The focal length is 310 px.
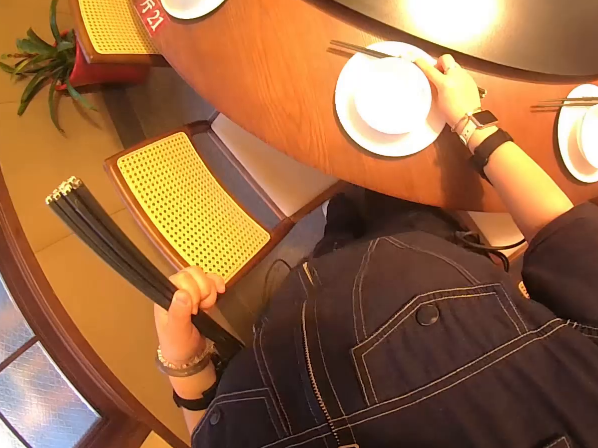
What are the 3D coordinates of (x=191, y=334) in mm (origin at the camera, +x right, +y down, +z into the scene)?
(-104, 108, 271)

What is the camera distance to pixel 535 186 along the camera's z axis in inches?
11.25

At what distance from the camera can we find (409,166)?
0.494 m

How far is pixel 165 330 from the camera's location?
263 millimetres

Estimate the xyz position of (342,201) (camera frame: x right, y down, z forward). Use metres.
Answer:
(0.187, -0.094, 1.307)

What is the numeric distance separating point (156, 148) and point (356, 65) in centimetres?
50.7

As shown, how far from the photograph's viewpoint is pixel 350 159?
51.4cm

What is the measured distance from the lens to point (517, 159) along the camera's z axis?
30.4 centimetres

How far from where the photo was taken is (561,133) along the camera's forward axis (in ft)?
1.261

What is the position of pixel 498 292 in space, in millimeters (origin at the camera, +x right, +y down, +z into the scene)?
(130, 49, 169)

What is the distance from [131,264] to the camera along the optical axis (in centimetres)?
21.7

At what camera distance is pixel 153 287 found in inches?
9.39

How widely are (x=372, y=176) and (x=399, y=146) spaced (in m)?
0.070

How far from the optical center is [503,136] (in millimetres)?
332

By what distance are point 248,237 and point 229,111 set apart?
32.7cm

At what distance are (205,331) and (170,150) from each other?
55.5cm

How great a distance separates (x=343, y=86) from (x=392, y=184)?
0.187 m
